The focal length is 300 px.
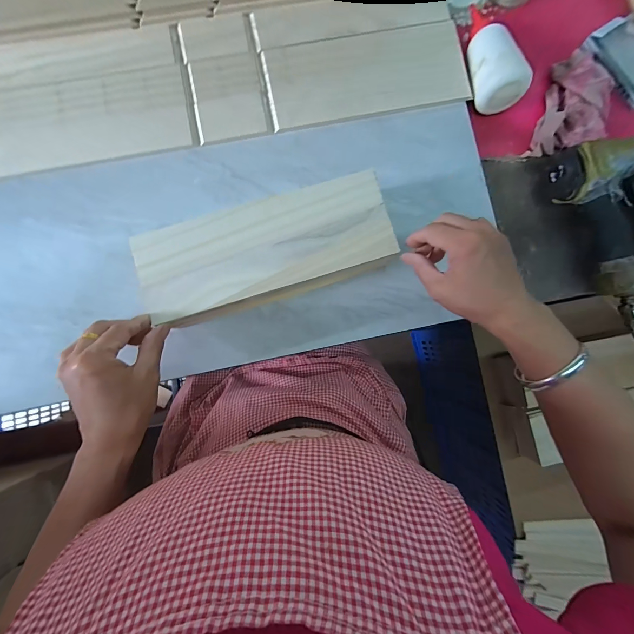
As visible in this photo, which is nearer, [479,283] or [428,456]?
[479,283]

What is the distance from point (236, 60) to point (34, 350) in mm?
462

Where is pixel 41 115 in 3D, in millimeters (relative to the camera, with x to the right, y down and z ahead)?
(-356, -260, 391)

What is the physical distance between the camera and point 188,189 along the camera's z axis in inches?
15.59

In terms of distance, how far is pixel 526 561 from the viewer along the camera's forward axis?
0.614 metres

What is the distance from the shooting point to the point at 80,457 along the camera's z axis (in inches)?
10.61

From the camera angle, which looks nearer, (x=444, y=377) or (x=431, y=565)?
(x=431, y=565)

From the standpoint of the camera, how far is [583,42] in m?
0.456

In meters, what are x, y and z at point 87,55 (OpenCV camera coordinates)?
(-0.320, -0.365, 0.423)

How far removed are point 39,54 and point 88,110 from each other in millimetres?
126

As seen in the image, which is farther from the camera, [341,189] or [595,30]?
[595,30]

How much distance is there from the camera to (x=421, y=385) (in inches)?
40.65

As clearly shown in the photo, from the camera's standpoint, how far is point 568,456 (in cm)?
28.3

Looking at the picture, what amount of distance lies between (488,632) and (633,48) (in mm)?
745

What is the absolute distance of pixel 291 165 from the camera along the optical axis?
40.8cm

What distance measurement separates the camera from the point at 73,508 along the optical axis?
0.257 m

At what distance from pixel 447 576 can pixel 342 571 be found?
4.9 cm

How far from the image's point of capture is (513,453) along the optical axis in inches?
24.84

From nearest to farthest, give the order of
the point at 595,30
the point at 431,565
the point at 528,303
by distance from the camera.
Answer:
the point at 431,565 → the point at 528,303 → the point at 595,30

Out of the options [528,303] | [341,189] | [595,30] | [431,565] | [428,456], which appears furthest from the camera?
[428,456]

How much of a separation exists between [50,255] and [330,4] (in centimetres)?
50.5

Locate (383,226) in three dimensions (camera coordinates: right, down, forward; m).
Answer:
(0.074, -0.100, 0.338)

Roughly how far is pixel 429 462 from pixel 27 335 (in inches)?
42.39
